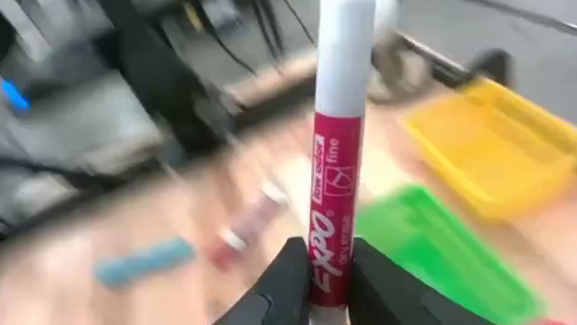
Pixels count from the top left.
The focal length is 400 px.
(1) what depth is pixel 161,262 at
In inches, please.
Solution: Around 19.1 inches.
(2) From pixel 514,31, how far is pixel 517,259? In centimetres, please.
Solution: Estimated: 223.4 centimetres.
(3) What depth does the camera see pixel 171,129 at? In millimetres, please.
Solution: It's 613 millimetres away.
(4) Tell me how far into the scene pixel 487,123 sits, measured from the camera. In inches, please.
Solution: 18.6 inches, roughly.
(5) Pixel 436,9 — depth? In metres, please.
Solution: 2.682 metres.
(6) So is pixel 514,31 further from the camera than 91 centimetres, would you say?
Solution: yes
